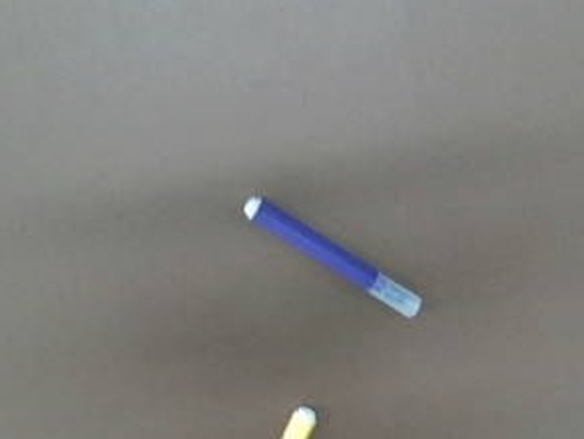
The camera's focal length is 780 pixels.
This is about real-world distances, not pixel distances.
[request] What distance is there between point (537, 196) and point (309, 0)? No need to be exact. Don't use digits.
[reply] Nineteen centimetres
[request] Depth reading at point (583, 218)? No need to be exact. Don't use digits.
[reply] Fifty-one centimetres
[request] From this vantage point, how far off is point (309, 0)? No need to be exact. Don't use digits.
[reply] Forty-eight centimetres
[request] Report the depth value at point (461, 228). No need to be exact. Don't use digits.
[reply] Fifty-one centimetres
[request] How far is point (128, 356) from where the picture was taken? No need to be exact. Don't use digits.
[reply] Fifty-three centimetres
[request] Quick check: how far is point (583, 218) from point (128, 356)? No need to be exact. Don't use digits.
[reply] Thirty-two centimetres
